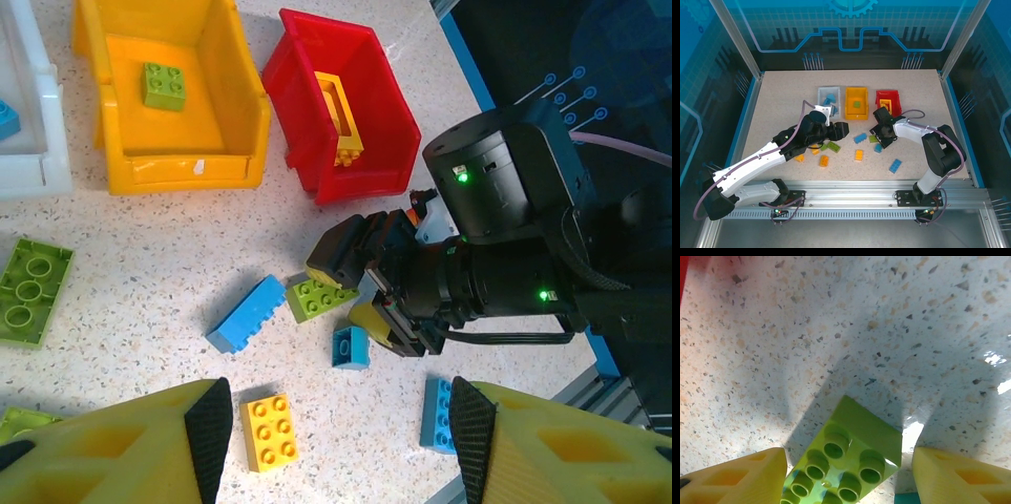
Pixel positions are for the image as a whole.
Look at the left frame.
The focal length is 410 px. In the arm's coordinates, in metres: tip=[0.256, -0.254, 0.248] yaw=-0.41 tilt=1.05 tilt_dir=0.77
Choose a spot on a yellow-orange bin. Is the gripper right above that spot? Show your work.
Yellow-orange bin: pixel (236, 116)
Going straight down, the gripper lands at: (148, 431)
Gap right in the picture: about 0.015 m
Gap up in the picture: about 0.252 m
Picture right, in the arm's axes = (cos(yaw), sin(yaw)) = (cos(-0.41), sin(-0.41)) = (0.917, -0.399)
Picture up, in the arm's axes = (-sin(yaw), cos(yaw)) = (0.399, 0.917)
Move = gap right * picture right + gap up * picture up = 0.015 * (0.917, -0.399) + 0.252 * (0.399, 0.917) = (0.114, 0.225) m
New position = tip + move = (0.256, -0.254) + (0.114, 0.225) = (0.370, -0.029) m
Length of the move = sqrt(0.114^2 + 0.225^2) = 0.252 m
Lined up (within 0.02 m)? 0.252 >= 0.02, so no
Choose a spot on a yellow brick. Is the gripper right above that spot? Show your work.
Yellow brick: pixel (270, 431)
Going straight down, the gripper lands at: (148, 431)
Gap right in the picture: about 0.079 m
Gap up in the picture: about 0.003 m
Picture right, in the arm's axes = (cos(yaw), sin(yaw)) = (cos(-0.41), sin(-0.41)) = (0.917, -0.399)
Picture up, in the arm's axes = (-sin(yaw), cos(yaw)) = (0.399, 0.917)
Move = gap right * picture right + gap up * picture up = 0.079 * (0.917, -0.399) + 0.003 * (0.399, 0.917) = (0.074, -0.029) m
New position = tip + move = (0.256, -0.254) + (0.074, -0.029) = (0.330, -0.283) m
Length of the move = sqrt(0.074^2 + (-0.029)^2) = 0.079 m
Lined up (within 0.02 m)? 0.079 >= 0.02, so no
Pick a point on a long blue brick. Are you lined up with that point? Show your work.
Long blue brick: pixel (245, 313)
Going straight down, the gripper lands at: (148, 431)
Gap right in the picture: about 0.047 m
Gap up in the picture: about 0.083 m
Picture right, in the arm's axes = (cos(yaw), sin(yaw)) = (cos(-0.41), sin(-0.41)) = (0.917, -0.399)
Picture up, in the arm's axes = (-sin(yaw), cos(yaw)) = (0.399, 0.917)
Move = gap right * picture right + gap up * picture up = 0.047 * (0.917, -0.399) + 0.083 * (0.399, 0.917) = (0.076, 0.057) m
New position = tip + move = (0.256, -0.254) + (0.076, 0.057) = (0.332, -0.197) m
Length of the move = sqrt(0.076^2 + 0.057^2) = 0.095 m
Lined up (within 0.02 m)? 0.095 >= 0.02, so no
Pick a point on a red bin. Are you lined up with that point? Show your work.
Red bin: pixel (304, 126)
Going straight down, the gripper lands at: (148, 431)
Gap right in the picture: about 0.079 m
Gap up in the picture: about 0.267 m
Picture right, in the arm's axes = (cos(yaw), sin(yaw)) = (cos(-0.41), sin(-0.41)) = (0.917, -0.399)
Picture up, in the arm's axes = (-sin(yaw), cos(yaw)) = (0.399, 0.917)
Move = gap right * picture right + gap up * picture up = 0.079 * (0.917, -0.399) + 0.267 * (0.399, 0.917) = (0.179, 0.213) m
New position = tip + move = (0.256, -0.254) + (0.179, 0.213) = (0.435, -0.041) m
Length of the move = sqrt(0.179^2 + 0.213^2) = 0.278 m
Lined up (within 0.02 m)? 0.278 >= 0.02, so no
